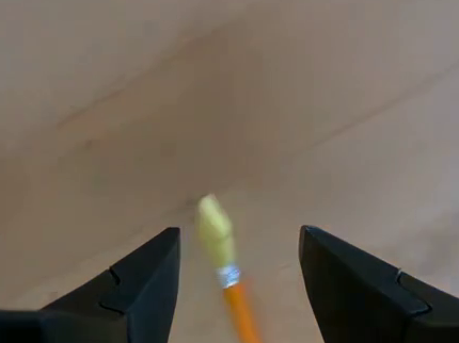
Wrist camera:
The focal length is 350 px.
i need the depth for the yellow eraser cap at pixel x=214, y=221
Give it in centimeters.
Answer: 13.4 cm
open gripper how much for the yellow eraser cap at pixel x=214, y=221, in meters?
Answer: 0.013 m
